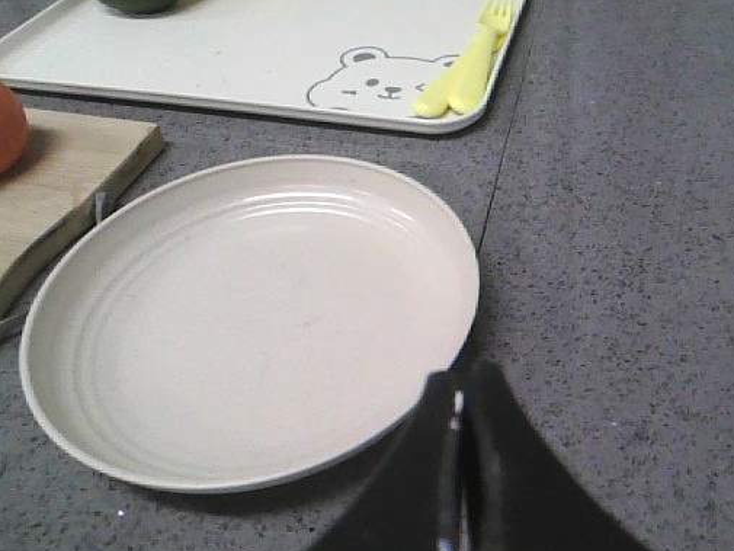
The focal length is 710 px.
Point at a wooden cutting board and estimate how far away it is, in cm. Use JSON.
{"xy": [80, 156], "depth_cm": 42.2}
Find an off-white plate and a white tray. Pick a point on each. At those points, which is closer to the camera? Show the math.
Off-white plate: pixel (257, 316), depth ≈ 34.2 cm
White tray: pixel (291, 45), depth ≈ 55.0 cm
Comparison: 34.2 < 55.0
Answer: off-white plate
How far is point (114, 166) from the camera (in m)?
0.414
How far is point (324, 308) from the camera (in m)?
0.344
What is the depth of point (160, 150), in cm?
45.0
